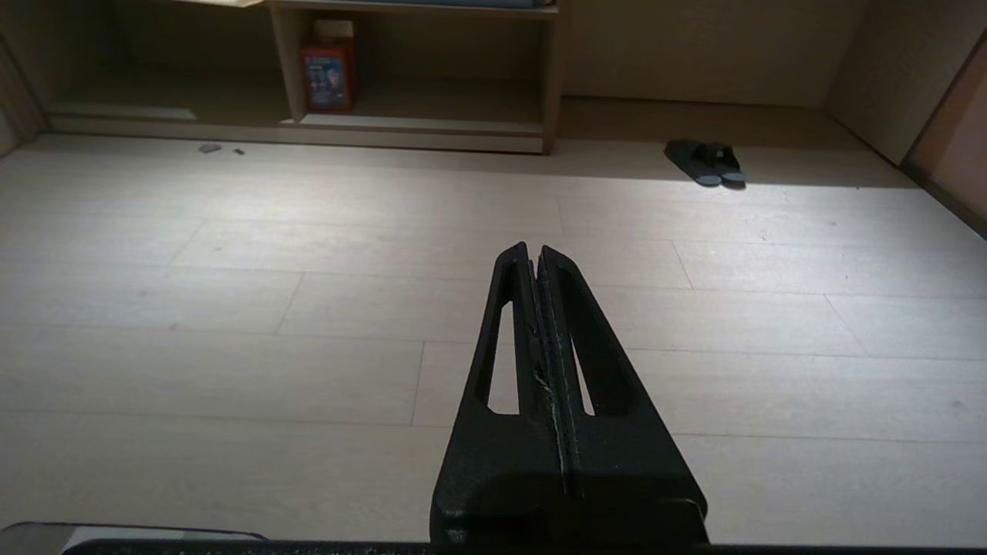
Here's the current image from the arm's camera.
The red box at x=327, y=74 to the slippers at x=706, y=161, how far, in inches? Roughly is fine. About 49 in apart.
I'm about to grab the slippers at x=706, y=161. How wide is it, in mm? About 222 mm across.
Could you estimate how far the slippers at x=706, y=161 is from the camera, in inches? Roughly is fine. It's about 63 in away.
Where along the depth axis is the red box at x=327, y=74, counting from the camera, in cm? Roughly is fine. Estimated at 158 cm.
